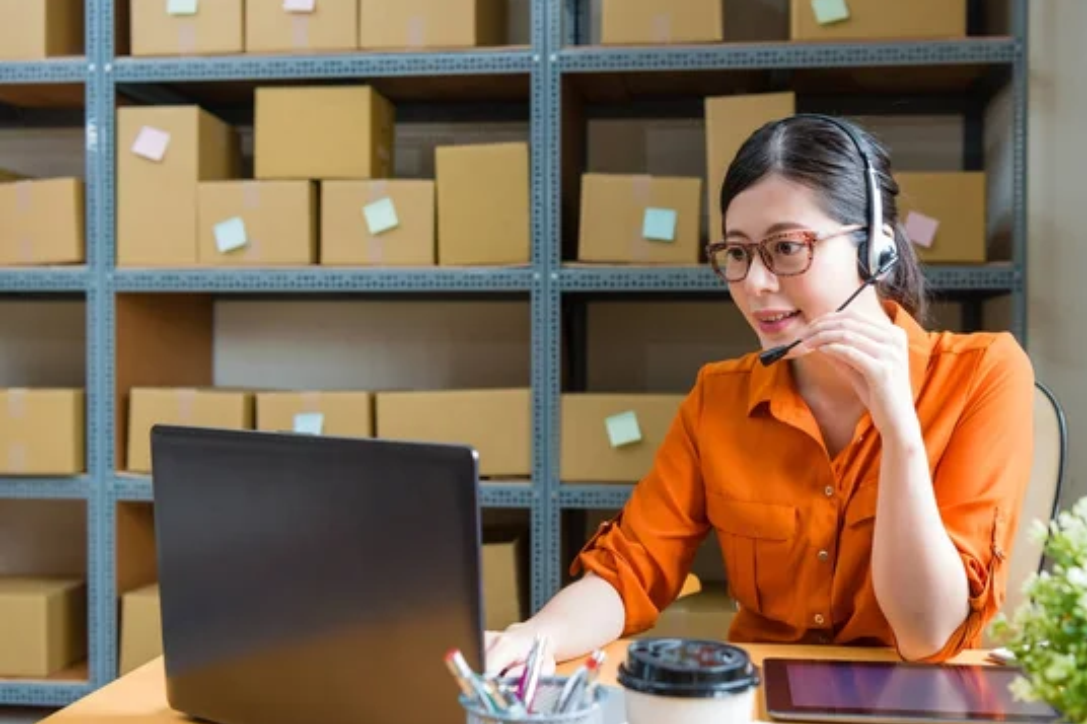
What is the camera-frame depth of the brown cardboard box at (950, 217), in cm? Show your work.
Edges: (940, 171), (940, 263)
Actual span across the view ≈ 18.7 cm
Span in the image = 263 - 171 = 92 px
Focal length ≈ 1090 px
Distance from the camera = focal length * actual span / span in the image = 1090 * 18.7 / 92 = 221.6 cm
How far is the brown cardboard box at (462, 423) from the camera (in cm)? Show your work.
Edges: (375, 433), (531, 430)
Actual span across the view ≈ 33.1 cm
Span in the image = sqrt((531 - 375)^2 + (433 - 430)^2) = 156 px
Distance from the camera = focal length * actual span / span in the image = 1090 * 33.1 / 156 = 231.3 cm
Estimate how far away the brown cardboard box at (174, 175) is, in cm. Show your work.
Edges: (177, 106), (177, 266)
Actual span across the view ≈ 35.4 cm
Span in the image = 266 - 106 = 160 px
Distance from the camera = focal length * actual span / span in the image = 1090 * 35.4 / 160 = 241.2 cm
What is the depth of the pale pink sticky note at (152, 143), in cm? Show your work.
Edges: (135, 137), (166, 149)
Actual span across the view ≈ 7.4 cm
Span in the image = sqrt((166 - 135)^2 + (149 - 137)^2) = 33 px
Distance from the camera = focal length * actual span / span in the image = 1090 * 7.4 / 33 = 244.4 cm
